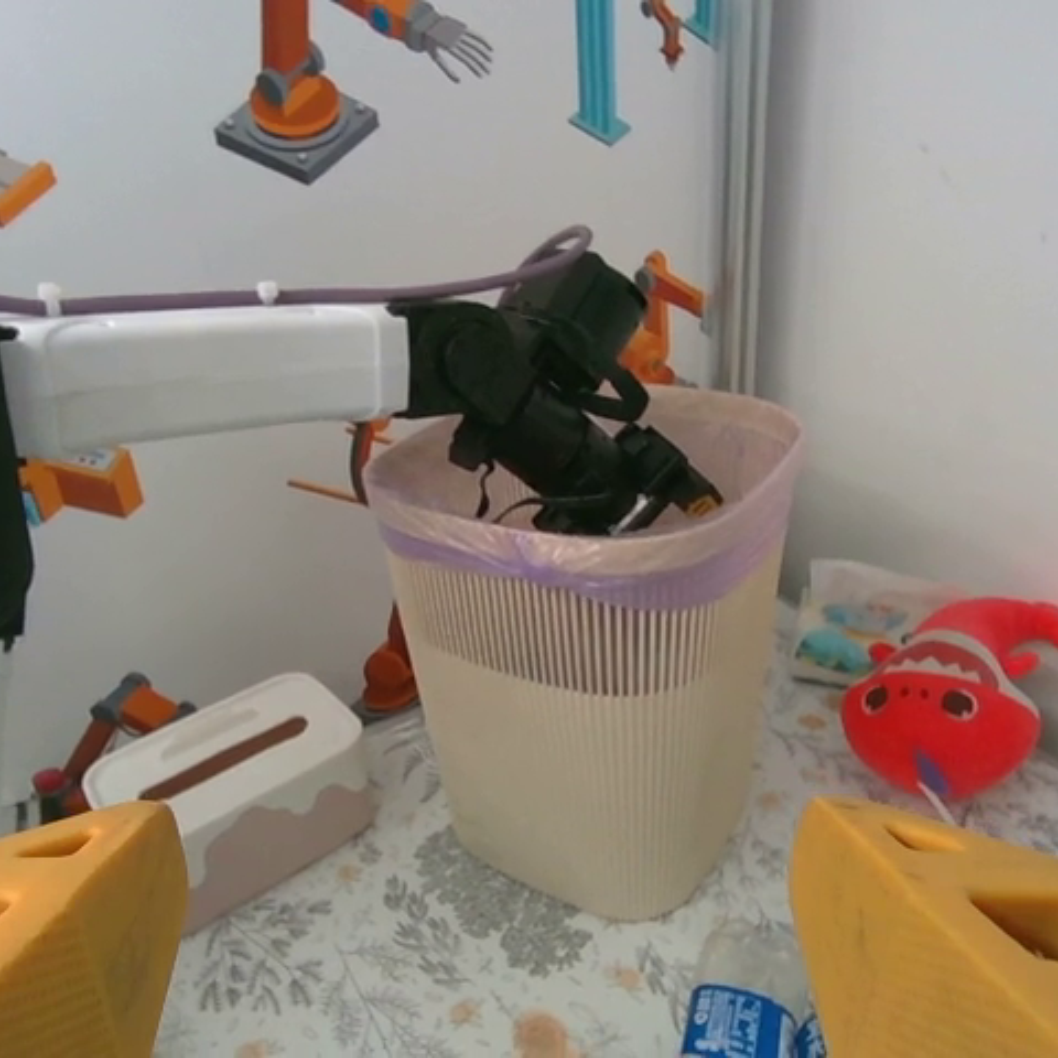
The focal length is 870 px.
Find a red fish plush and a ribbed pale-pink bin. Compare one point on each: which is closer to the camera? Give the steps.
Red fish plush: at (937, 721), depth ≈ 61.4 cm
Ribbed pale-pink bin: at (591, 666), depth ≈ 48.4 cm
Comparison: 48.4 < 61.4
Closer to the camera: ribbed pale-pink bin
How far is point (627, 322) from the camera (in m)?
0.506
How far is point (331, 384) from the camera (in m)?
0.412
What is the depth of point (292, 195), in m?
0.666
